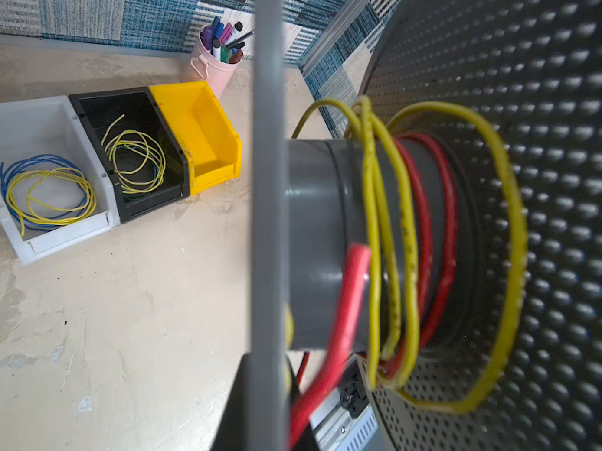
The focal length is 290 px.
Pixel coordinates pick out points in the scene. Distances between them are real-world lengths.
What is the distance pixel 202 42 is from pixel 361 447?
0.772 metres

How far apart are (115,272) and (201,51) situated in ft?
1.310

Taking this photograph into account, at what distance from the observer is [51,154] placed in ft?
1.264

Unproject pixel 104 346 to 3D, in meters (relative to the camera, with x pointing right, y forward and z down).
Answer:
(-0.269, 0.380, 0.154)

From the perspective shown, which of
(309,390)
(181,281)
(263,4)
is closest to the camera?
(263,4)

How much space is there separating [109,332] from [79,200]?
0.185 meters

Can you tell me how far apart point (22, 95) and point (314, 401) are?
594 millimetres

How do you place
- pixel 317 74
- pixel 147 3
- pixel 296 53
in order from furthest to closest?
pixel 317 74 → pixel 296 53 → pixel 147 3

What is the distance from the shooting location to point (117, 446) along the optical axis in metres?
0.362

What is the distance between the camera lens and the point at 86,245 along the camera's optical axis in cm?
39.8

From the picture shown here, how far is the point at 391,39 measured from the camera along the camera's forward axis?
13.9 centimetres

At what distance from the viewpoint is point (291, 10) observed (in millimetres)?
708

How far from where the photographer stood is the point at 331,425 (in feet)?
1.841

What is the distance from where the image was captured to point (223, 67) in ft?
1.776

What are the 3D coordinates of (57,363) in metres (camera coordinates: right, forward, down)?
(-0.306, 0.344, 0.162)

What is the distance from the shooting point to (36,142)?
37.6cm

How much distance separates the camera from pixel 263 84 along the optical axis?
0.046 metres

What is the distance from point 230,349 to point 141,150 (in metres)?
0.355

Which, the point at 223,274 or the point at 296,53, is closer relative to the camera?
the point at 223,274

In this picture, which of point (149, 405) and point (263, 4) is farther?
point (149, 405)

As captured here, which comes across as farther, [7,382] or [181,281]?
[181,281]

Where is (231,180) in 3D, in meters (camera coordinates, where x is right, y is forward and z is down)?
(-0.147, 0.582, -0.088)

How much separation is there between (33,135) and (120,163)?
4.64 inches
